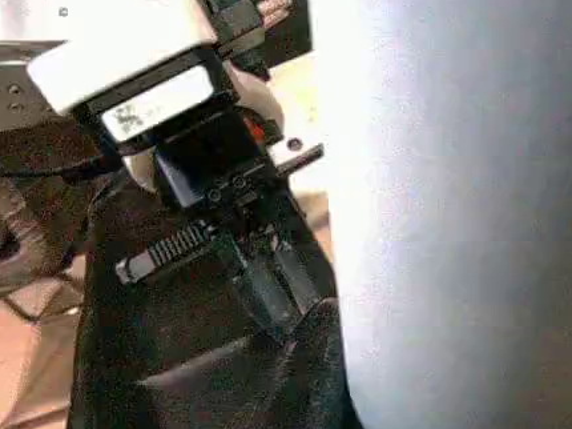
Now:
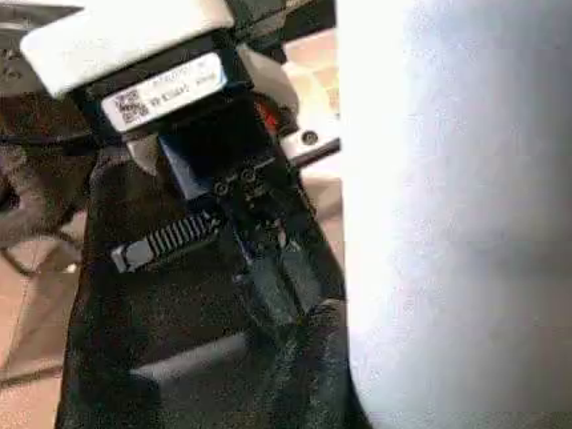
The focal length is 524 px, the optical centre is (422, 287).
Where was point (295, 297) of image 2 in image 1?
[291, 296]
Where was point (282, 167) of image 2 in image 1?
[271, 172]
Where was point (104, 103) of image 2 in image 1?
[104, 116]
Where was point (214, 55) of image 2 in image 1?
[201, 68]
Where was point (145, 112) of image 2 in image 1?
[141, 123]
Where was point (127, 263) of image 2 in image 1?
[130, 275]
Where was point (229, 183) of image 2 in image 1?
[221, 189]
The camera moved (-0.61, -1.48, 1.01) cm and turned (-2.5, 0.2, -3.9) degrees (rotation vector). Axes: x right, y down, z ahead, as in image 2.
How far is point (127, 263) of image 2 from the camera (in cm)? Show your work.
Same point in image 1: (130, 275)
Lens distortion: small
Without the rotation = (130, 275) rotated by (2.5, -0.2, 3.9) degrees = (129, 232)
Shift in y = 232 − 263 = -31 px
Pixels from centre = 232 − 287 = -55 px
Depth = (focal length × move down − pixels from centre × move ahead) ÷ shift = (524 × (-1.48) − (-55) × 1.01) ÷ (-31) = (-775.52 − (-55.55)) ÷ (-31) = -719.97 ÷ (-31) = 23.2 cm
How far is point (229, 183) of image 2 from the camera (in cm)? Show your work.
Same point in image 1: (221, 189)
Lens distortion: small
Without the rotation = (221, 189) rotated by (2.5, -0.2, 3.9) degrees = (225, 151)
Shift in y = 151 − 183 = -32 px
Pixels from centre = 151 − 287 = -136 px
Depth = (focal length × move down − pixels from centre × move ahead) ÷ shift = (524 × (-1.48) − (-136) × 1.01) ÷ (-32) = (-775.52 − (-137.36)) ÷ (-32) = -638.16 ÷ (-32) = 19.9 cm
